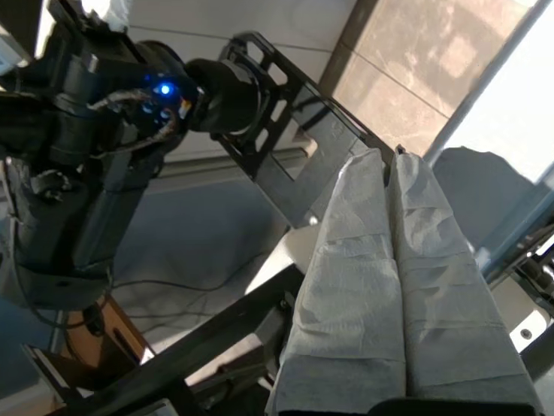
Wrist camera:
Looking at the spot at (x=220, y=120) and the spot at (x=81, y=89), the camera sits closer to the spot at (x=81, y=89).
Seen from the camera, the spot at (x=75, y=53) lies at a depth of 42 cm.
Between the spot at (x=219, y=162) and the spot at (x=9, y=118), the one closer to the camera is the spot at (x=9, y=118).
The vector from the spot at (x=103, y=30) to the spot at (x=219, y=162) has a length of 94 cm.
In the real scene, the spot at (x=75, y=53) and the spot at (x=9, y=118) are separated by 8 cm, point to point.
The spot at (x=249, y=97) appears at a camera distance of 60 cm.
